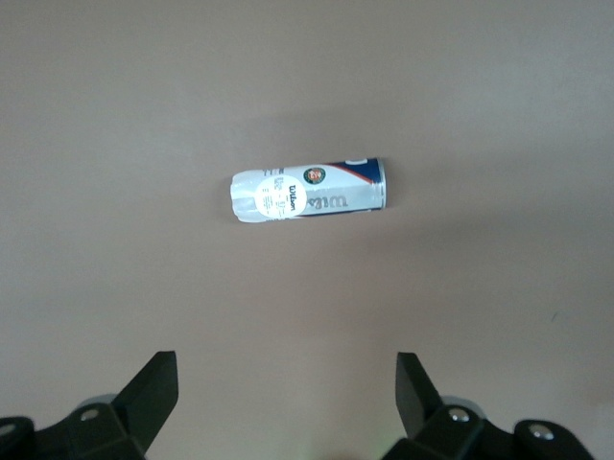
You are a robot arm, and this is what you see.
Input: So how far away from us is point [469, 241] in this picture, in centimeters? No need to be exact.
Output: 58
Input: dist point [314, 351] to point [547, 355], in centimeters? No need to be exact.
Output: 39
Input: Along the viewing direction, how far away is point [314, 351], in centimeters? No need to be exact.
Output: 63
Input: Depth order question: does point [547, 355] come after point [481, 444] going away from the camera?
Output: yes
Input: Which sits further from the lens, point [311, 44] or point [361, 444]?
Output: point [361, 444]
